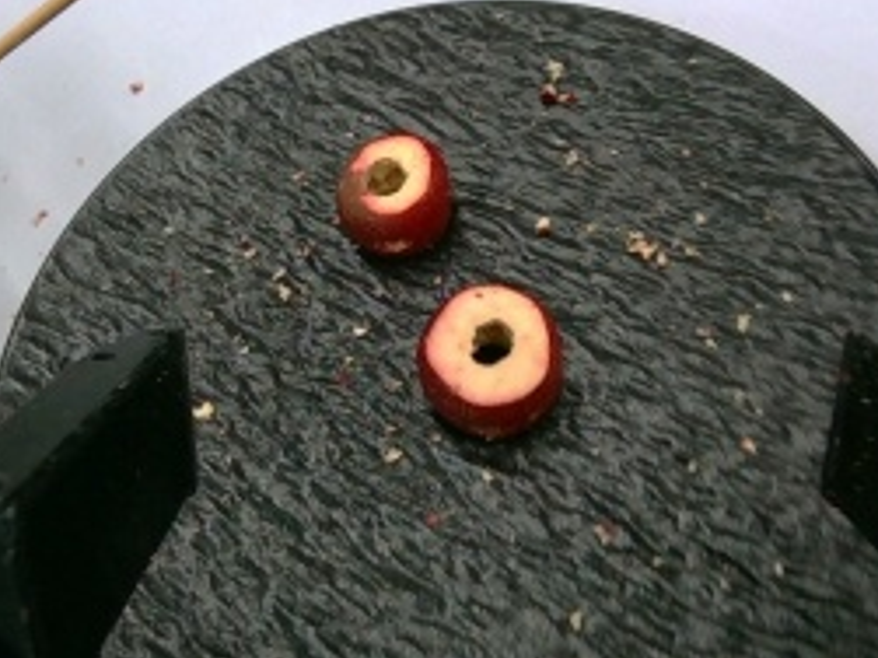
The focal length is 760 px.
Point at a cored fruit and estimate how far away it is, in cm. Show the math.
Pixel: (397, 180)
Opposite edges: (393, 134), (393, 253)
Apparent size = 253 - 134 = 119 px
Actual size ~ 2.9 cm
Distance = focal length * actual size / apparent size = 760 * 2.9 / 119 = 18.5 cm
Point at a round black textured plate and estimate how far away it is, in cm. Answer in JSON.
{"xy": [606, 568], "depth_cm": 14.8}
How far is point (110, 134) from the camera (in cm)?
24.5
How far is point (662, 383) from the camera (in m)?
0.16
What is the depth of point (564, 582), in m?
0.15
